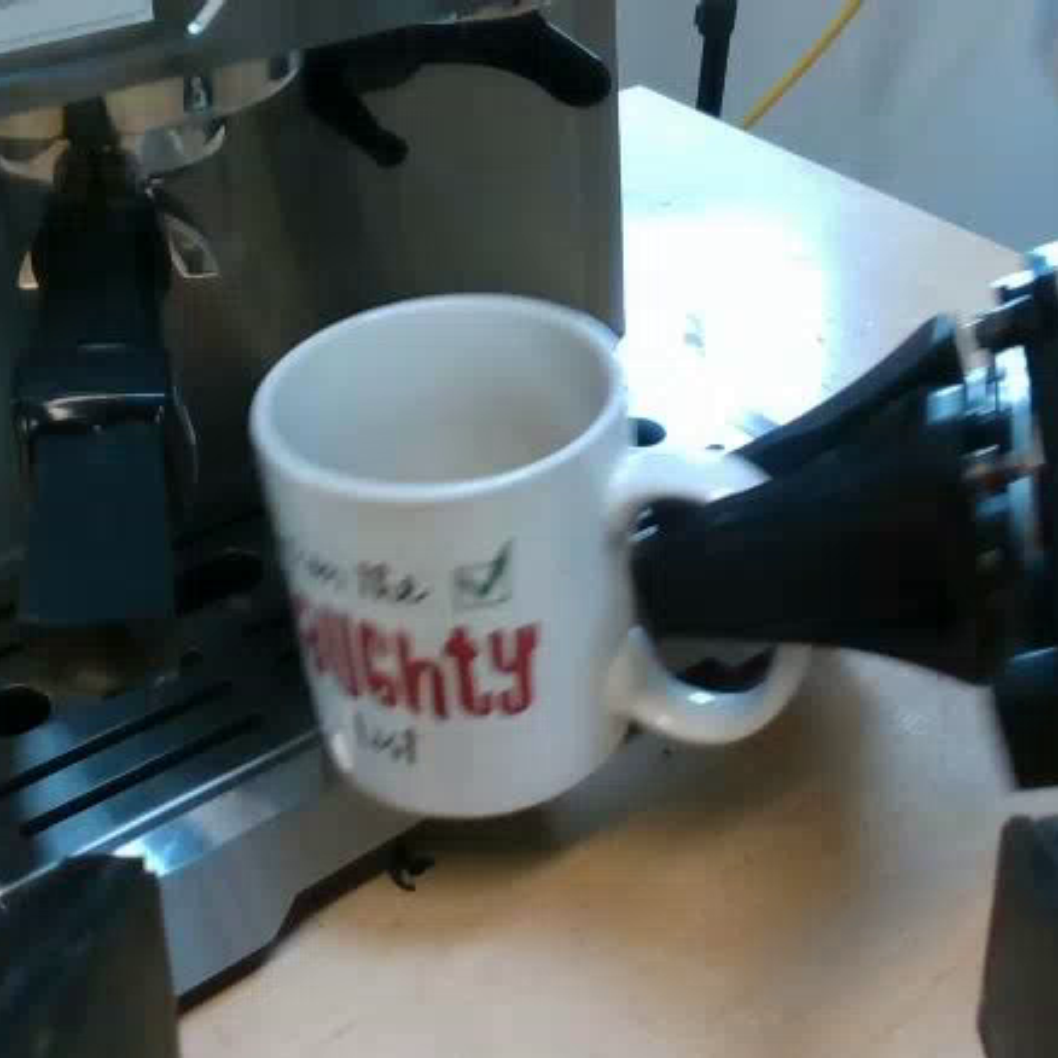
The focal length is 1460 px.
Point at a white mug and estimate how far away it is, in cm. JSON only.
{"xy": [440, 556], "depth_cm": 29.0}
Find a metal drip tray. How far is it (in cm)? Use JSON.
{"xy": [54, 725], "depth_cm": 37.1}
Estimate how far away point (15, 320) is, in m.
0.369
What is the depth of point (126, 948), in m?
0.107
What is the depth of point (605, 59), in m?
0.414
